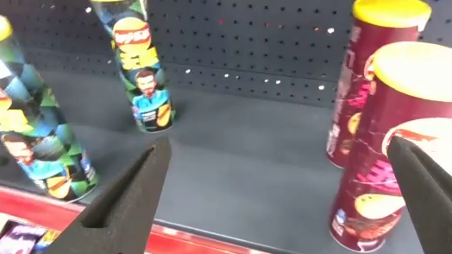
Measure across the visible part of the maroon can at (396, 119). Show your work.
True span ~ 19.9 cm
Endpoints: (331, 230), (441, 46)
Apparent span = sqrt((441 - 331)**2 + (230 - 46)**2) = 214 px
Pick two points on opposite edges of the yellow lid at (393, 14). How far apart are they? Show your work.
True span ~ 6.8 cm
Endpoints: (353, 14), (430, 14)
Apparent span = 430 - 353 = 77 px
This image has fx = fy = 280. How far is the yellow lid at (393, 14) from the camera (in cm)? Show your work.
Distance from the camera = focal length * true span / apparent span = 280 * 6.8 / 77 = 24.7 cm
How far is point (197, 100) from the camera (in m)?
0.53
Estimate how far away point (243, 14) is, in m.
0.44
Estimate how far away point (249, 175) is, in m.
0.39
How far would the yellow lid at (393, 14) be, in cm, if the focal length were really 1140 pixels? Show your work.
Distance from the camera = focal length * true span / apparent span = 1140 * 6.8 / 77 = 100.7 cm
